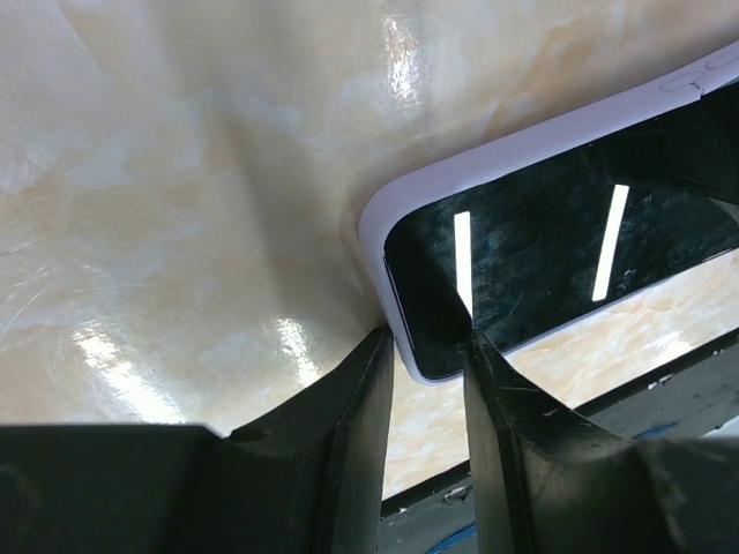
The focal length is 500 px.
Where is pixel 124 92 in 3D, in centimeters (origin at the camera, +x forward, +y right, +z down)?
(8.8, -4.1, -3.1)

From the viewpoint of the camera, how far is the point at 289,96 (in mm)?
97

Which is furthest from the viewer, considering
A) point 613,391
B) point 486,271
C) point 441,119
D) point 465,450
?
point 613,391

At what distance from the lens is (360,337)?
0.148 meters

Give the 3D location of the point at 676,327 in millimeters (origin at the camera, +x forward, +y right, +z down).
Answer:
(226, 149, 24)

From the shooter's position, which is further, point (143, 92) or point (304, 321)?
point (304, 321)

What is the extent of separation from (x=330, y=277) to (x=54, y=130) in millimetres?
64

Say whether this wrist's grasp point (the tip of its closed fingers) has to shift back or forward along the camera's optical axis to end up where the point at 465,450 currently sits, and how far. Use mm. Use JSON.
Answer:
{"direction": "forward", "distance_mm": 75}

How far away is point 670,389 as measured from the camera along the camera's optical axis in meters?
0.269

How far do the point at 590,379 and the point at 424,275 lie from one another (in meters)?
0.146

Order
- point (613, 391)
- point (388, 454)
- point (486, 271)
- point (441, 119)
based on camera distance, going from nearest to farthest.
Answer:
point (441, 119)
point (486, 271)
point (388, 454)
point (613, 391)

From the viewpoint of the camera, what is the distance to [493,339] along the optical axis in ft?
0.500

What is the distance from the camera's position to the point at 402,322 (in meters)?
0.132

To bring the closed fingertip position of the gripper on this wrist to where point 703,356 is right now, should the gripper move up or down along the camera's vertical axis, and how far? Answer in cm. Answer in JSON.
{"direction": "down", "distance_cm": 2.5}

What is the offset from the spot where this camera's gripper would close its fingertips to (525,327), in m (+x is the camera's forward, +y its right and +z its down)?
(0.006, 0.033, -0.003)

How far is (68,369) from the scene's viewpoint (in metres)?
0.120

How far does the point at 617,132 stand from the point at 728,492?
4.18 inches

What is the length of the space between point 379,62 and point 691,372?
26.2 centimetres

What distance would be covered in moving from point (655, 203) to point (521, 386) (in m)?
0.080

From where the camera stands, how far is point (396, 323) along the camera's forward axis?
0.131m

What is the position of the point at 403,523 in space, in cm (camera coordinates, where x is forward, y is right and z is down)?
(24.2, 1.7, 12.0)

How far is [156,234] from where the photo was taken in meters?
0.106

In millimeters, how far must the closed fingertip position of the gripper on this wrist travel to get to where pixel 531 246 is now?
43

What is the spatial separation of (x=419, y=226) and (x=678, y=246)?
100 mm

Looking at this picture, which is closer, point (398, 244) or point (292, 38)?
point (292, 38)

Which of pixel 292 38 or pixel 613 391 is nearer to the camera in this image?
pixel 292 38

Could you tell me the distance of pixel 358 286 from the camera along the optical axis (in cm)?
13.5
